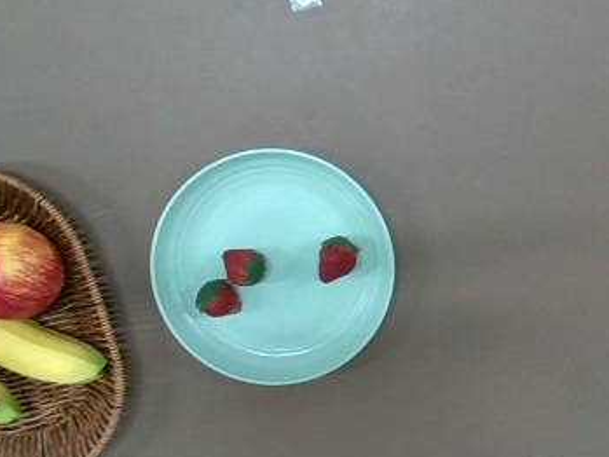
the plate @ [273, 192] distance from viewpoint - 57 cm
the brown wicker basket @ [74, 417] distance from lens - 61 cm
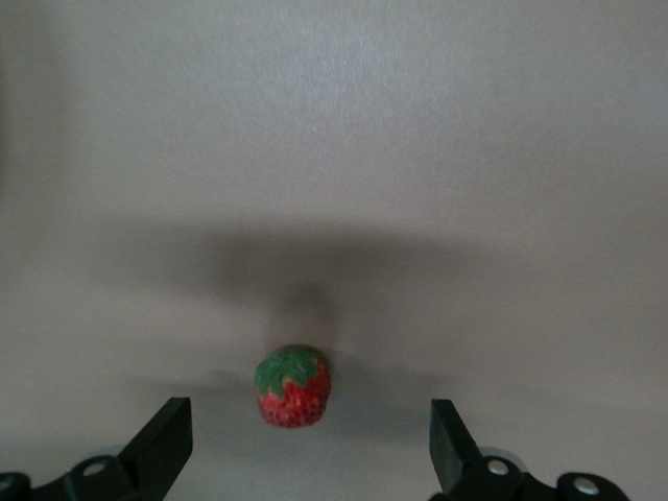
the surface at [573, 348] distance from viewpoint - 18 cm
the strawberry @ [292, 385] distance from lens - 16 cm
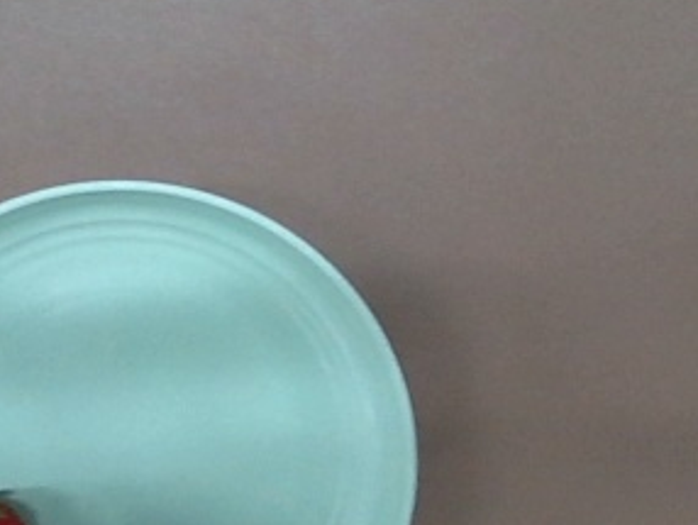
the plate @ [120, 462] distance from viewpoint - 32 cm
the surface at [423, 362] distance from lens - 35 cm
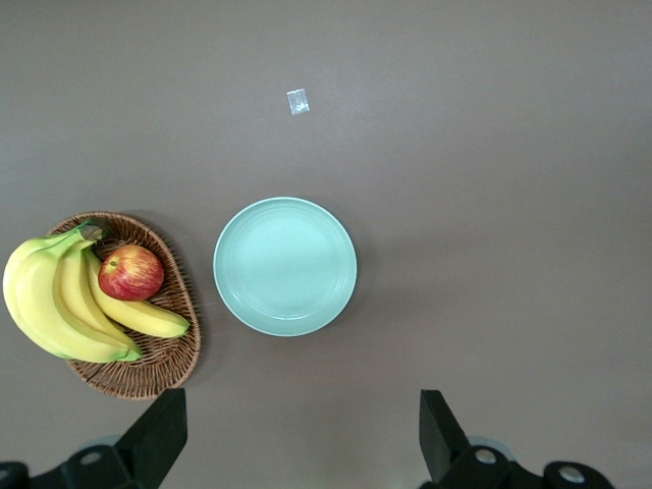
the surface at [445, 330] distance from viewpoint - 59 cm
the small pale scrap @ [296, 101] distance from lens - 53 cm
